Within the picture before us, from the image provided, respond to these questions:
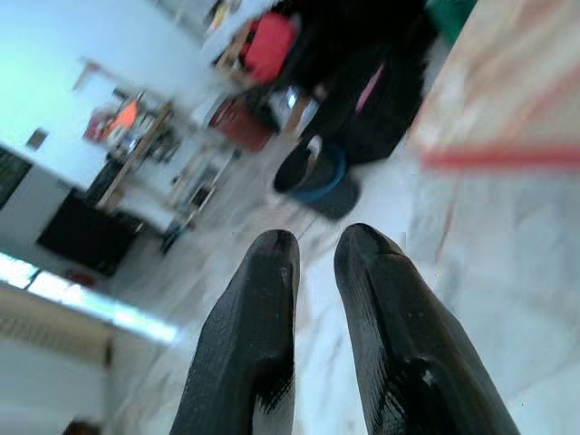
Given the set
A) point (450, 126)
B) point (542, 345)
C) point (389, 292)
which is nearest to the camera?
point (389, 292)

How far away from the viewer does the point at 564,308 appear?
0.801 meters

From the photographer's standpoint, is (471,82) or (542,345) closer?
(471,82)

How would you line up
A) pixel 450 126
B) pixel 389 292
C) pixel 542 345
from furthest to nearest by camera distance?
1. pixel 542 345
2. pixel 450 126
3. pixel 389 292

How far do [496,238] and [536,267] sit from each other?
0.126m

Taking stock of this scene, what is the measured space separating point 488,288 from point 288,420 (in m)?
0.983

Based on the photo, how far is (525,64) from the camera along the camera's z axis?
196 mm

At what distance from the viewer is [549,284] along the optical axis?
83.1cm

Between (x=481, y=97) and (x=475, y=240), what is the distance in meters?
0.901

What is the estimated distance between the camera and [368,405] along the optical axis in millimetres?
72

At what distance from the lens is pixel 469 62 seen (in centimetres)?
23.6

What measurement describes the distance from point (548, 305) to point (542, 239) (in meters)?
0.164

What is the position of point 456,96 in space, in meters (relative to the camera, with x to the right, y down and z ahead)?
(0.101, -0.075, 0.226)

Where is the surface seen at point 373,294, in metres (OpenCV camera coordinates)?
(0.015, 0.014, 0.068)

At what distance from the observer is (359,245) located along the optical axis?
86mm

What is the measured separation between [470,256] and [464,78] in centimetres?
86.9

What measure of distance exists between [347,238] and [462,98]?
172 mm

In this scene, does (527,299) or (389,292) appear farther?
(527,299)

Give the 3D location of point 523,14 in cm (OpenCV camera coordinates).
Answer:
(14.1, -12.6, 22.5)

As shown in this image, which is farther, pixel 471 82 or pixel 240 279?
pixel 471 82

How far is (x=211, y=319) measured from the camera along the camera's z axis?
6.7cm

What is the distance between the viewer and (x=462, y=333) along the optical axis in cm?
6.4

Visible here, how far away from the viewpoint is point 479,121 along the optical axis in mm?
198
